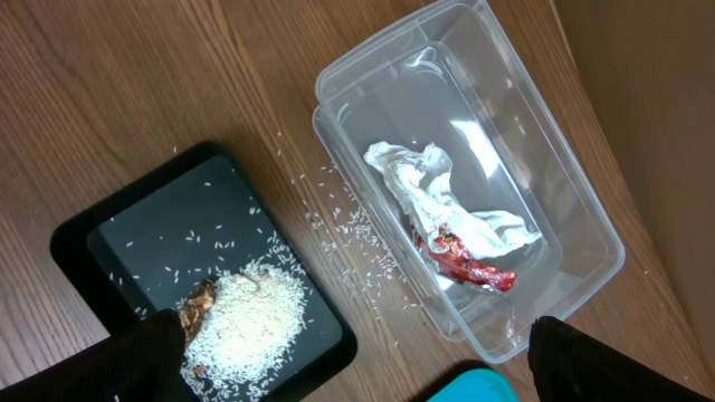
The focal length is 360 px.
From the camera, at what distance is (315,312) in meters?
0.41

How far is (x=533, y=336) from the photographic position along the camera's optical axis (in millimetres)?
95

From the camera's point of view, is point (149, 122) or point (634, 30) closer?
point (149, 122)

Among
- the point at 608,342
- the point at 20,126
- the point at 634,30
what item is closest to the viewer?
the point at 20,126

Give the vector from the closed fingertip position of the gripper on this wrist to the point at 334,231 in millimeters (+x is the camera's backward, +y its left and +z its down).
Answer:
(-319, 27, -1)

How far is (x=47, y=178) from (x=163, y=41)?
7.13 inches

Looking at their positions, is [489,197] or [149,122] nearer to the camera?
[149,122]

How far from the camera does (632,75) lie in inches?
16.81

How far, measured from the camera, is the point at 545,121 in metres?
0.36

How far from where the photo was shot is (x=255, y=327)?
393 mm

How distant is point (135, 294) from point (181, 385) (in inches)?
4.24

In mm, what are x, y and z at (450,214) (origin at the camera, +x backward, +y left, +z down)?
(-379, -95, 13)

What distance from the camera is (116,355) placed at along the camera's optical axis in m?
0.07

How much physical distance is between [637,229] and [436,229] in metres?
0.33

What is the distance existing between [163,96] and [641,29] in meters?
0.53

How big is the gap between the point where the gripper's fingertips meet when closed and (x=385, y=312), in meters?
0.34

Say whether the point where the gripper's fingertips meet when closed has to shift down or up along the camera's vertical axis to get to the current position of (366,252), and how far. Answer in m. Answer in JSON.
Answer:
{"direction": "down", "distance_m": 0.024}

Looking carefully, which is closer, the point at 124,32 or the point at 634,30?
the point at 124,32

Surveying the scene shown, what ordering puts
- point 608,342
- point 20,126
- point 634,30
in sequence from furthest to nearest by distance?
1. point 608,342
2. point 634,30
3. point 20,126

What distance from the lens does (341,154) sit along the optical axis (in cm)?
41.1

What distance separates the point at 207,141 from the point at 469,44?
0.30 meters

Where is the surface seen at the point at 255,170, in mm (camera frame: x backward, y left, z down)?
(-397, 114, -35)

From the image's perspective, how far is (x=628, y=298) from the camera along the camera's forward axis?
49.2 cm

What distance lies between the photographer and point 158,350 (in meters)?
0.08

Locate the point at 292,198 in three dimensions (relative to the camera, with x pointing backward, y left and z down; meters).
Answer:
(-0.405, 0.075, -0.005)

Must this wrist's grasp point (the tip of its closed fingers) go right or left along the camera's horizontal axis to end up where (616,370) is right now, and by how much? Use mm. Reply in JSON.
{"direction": "right", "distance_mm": 48}

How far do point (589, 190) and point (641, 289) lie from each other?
0.25 meters
